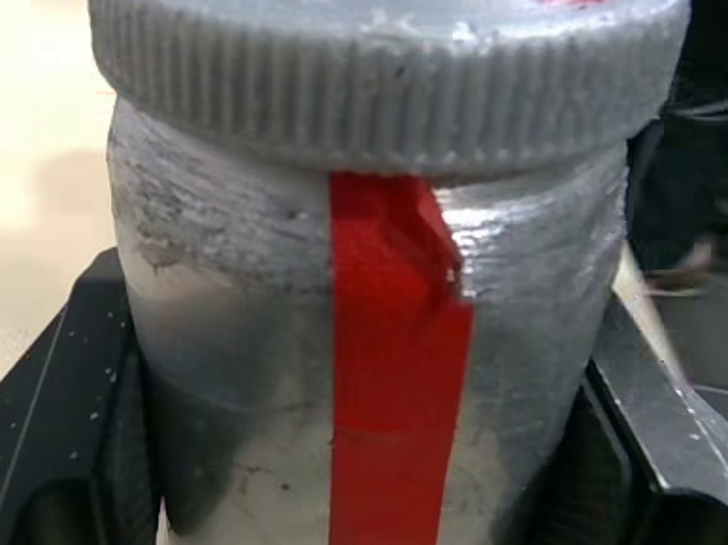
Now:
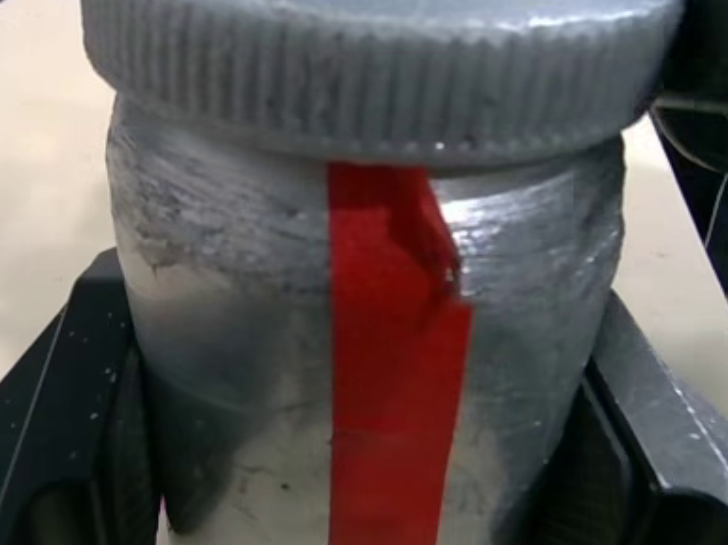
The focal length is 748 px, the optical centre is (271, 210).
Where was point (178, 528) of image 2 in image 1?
on the gripper
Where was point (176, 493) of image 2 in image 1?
on the gripper
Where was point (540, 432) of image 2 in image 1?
on the gripper
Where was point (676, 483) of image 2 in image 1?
on the gripper
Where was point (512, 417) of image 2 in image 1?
on the gripper
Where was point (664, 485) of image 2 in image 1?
on the gripper
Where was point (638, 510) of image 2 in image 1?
on the gripper
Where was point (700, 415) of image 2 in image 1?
on the gripper
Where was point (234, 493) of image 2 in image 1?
on the gripper
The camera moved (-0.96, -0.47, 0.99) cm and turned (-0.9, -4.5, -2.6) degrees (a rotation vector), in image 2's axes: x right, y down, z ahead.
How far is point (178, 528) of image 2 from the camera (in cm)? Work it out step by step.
Match in image 1: it moves with the camera, so can't triangulate
Estimated depth ≈ 7.8 cm
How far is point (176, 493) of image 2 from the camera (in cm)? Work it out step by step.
Match in image 1: it moves with the camera, so can't triangulate
Estimated depth ≈ 7.4 cm
